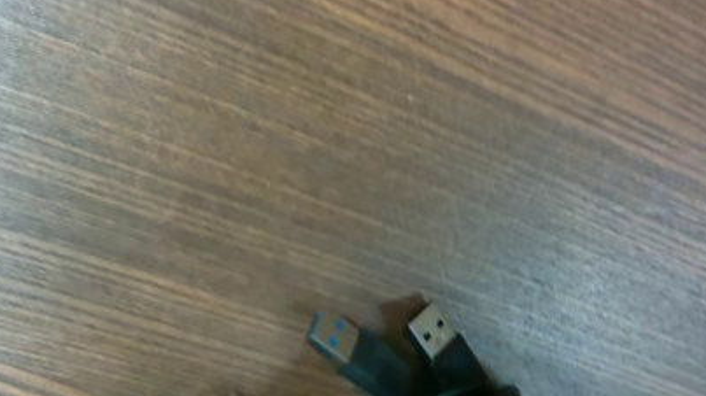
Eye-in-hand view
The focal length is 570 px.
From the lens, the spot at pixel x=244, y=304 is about 6.1 inches away.
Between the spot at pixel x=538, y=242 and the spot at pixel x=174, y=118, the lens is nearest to the spot at pixel x=174, y=118.
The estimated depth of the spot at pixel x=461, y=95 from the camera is 6.5 inches.
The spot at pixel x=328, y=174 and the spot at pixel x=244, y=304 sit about 1.7 inches from each other.
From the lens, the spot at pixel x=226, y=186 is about 5.9 inches away.
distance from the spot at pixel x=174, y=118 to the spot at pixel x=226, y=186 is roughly 0.9 inches
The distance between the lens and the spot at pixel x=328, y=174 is 6.2 inches.
